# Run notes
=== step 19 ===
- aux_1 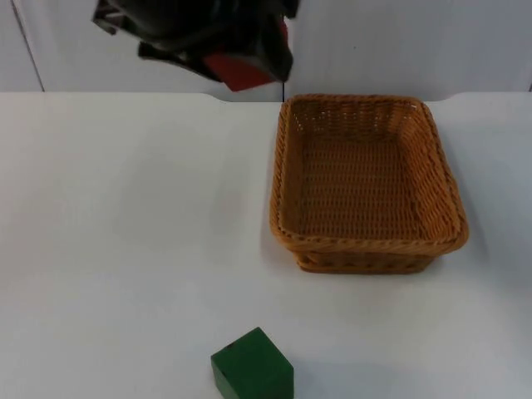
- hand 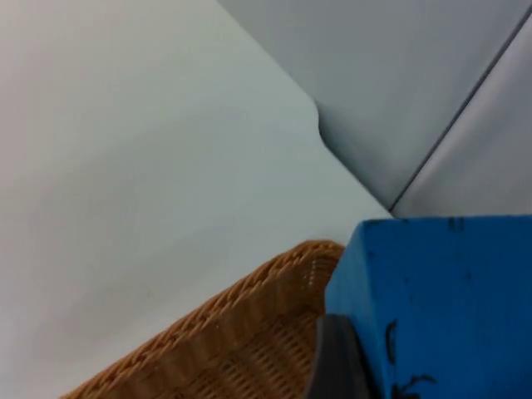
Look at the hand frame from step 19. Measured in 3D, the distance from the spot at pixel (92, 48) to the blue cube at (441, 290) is 0.54 m.
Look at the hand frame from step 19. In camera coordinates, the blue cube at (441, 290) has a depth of 0.09 m.
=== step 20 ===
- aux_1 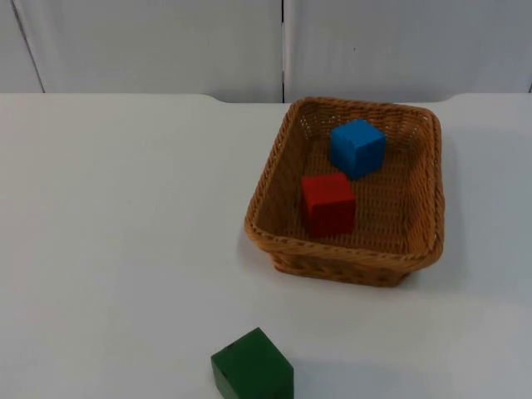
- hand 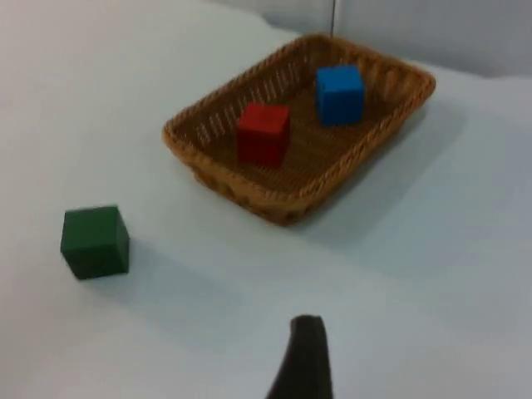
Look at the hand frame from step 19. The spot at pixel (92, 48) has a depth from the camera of 0.55 m.
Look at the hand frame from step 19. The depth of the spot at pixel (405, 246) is 0.09 m.
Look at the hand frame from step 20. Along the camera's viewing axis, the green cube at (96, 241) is 0.46 m out.
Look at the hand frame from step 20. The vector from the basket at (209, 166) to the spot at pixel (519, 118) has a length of 0.41 m.
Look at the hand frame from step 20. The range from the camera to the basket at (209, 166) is 0.50 m.
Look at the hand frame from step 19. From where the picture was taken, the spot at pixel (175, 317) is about 0.42 m away.
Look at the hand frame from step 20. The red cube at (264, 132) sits 0.54 m from the camera.
